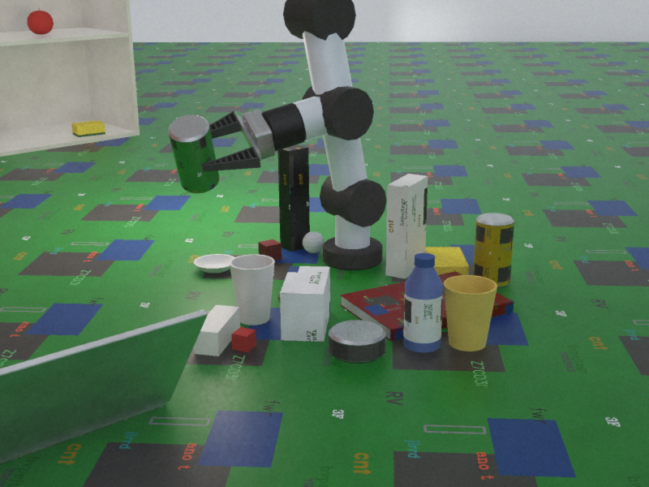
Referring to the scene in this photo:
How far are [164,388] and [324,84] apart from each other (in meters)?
0.61

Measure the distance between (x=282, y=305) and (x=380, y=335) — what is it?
15.9cm

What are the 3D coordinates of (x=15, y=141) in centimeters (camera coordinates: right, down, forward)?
(-96.8, -31.8, 271.3)

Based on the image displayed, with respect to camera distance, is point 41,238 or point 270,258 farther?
point 41,238

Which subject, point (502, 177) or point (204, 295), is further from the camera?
point (502, 177)

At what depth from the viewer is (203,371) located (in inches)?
48.73

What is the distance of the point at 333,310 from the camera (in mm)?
1445

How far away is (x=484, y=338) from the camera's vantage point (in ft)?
4.25

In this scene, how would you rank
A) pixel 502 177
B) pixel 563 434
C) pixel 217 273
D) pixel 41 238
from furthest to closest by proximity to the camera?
pixel 502 177 > pixel 41 238 > pixel 217 273 > pixel 563 434

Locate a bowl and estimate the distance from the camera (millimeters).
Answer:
[213, 263], 1655 millimeters

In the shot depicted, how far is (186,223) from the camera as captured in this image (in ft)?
6.29

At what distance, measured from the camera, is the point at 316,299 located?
51.43 inches

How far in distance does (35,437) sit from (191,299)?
0.51m

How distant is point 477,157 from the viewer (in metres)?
2.50

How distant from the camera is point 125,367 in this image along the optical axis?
100.2 cm

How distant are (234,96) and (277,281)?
2153 millimetres

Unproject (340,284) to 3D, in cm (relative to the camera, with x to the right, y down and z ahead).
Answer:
(2.8, 7.4, 155.7)

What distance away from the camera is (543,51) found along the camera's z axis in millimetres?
5139

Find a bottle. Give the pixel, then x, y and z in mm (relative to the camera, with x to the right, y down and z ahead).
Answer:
(423, 306), at (144, 92, 1267)
